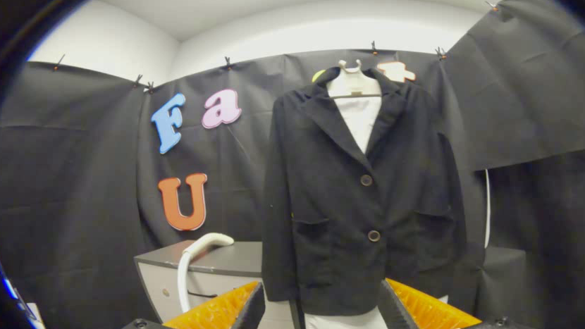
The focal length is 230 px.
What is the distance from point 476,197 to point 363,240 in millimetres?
773

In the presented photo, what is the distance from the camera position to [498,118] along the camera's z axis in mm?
561

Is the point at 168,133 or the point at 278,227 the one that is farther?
the point at 168,133

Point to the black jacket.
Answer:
(361, 199)

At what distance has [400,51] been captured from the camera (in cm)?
99.0

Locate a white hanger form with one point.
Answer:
(353, 83)

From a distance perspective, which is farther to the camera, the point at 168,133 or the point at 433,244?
the point at 168,133

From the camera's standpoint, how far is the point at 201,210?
95.5 centimetres

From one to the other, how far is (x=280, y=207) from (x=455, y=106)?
39.10 inches

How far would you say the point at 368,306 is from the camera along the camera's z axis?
345 millimetres

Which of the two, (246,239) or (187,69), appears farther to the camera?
(187,69)

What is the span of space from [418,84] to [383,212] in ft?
2.953

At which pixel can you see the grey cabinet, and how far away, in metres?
(219, 270), 0.461 metres

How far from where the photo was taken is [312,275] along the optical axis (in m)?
0.397

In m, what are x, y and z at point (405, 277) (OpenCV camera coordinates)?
(0.225, 0.258, 0.362)

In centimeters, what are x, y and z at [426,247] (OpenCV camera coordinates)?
(26.9, 18.8, 37.2)

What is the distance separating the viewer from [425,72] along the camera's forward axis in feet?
3.120

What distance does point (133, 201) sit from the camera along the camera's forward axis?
3.141 ft

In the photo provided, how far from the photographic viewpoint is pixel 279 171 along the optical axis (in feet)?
1.591

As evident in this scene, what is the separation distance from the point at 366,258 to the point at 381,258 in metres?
0.030
